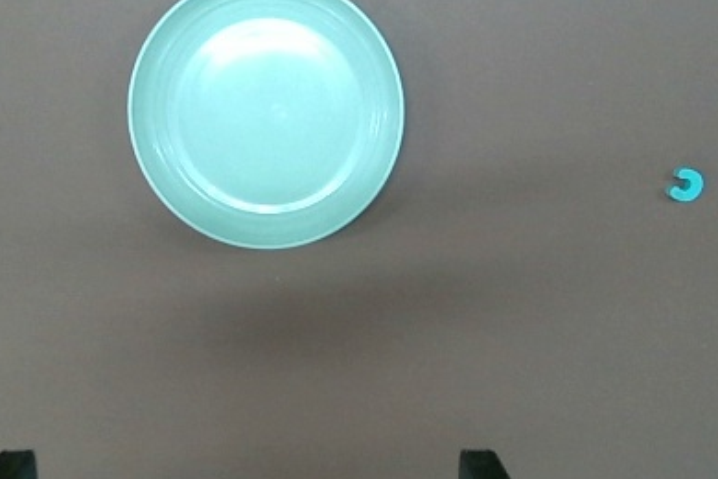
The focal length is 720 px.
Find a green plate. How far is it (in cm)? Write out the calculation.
Location: (266, 111)
Edge pixels: (127, 111), (405, 111)
Size in the image = 405 - 127 = 278 px
Physical size ≈ 19.9 cm
Distance = focal length * physical size / size in the image = 720 * 19.9 / 278 = 51.5 cm
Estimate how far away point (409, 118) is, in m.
0.530
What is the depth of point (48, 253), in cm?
56.0
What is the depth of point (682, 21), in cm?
50.9
